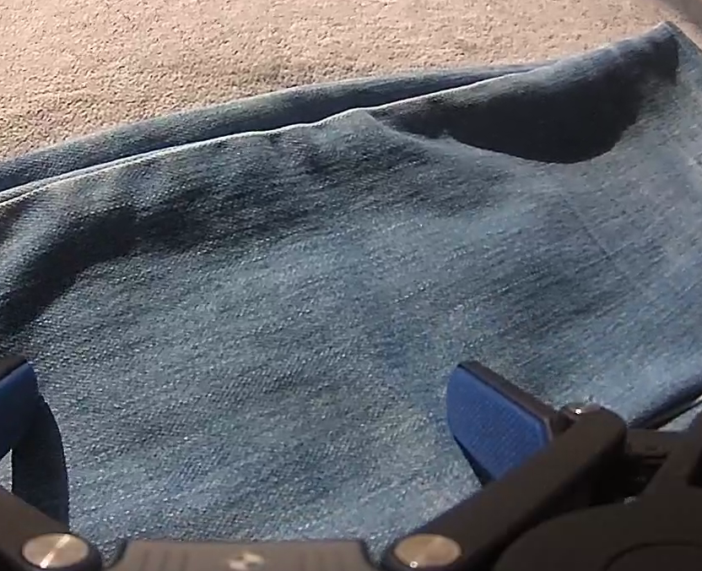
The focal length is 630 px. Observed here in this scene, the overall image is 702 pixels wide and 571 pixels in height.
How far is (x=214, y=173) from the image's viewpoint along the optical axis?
0.568ft

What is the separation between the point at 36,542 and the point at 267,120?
0.159 m

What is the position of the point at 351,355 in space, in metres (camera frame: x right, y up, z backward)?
(0.000, -0.018, -0.161)

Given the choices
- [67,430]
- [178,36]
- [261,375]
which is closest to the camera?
[67,430]

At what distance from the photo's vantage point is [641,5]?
35.4 cm

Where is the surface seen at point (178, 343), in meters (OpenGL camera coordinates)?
(-0.042, -0.015, -0.150)

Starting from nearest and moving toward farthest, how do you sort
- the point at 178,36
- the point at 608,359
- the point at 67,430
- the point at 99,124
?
the point at 67,430, the point at 608,359, the point at 99,124, the point at 178,36

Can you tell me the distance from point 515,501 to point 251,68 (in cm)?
21.2

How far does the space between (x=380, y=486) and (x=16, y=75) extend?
20.6 cm

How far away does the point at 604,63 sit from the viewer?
0.814 feet

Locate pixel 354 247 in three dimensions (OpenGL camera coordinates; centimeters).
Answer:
(0.1, 1.1, -18.2)

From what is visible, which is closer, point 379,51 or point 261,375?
point 261,375

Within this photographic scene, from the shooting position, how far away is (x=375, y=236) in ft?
0.609

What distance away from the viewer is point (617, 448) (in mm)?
88

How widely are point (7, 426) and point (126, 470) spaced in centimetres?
2.9

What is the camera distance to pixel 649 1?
36.2 centimetres

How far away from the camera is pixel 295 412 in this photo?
0.488 ft

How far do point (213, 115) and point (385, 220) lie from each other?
0.208ft

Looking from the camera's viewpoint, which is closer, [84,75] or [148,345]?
[148,345]

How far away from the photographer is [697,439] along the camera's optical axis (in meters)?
0.085

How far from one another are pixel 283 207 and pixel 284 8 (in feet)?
0.462

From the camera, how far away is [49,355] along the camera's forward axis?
0.446 feet

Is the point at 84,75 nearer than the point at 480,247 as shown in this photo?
No
